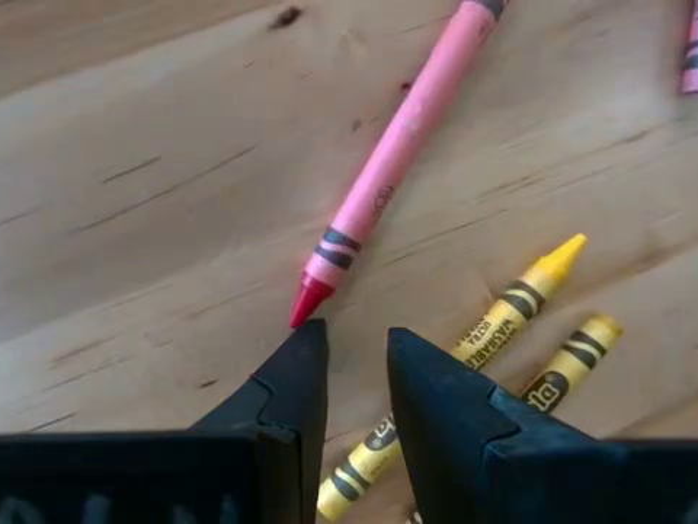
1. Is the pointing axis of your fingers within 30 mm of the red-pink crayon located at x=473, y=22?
No
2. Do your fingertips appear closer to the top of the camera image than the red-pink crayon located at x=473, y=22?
No.
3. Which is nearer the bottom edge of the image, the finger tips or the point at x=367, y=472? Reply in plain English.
The point at x=367, y=472 is closer to the bottom edge than the finger tips.
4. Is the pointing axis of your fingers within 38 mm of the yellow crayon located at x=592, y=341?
No
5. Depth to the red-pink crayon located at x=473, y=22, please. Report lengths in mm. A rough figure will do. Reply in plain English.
98 mm from the camera.
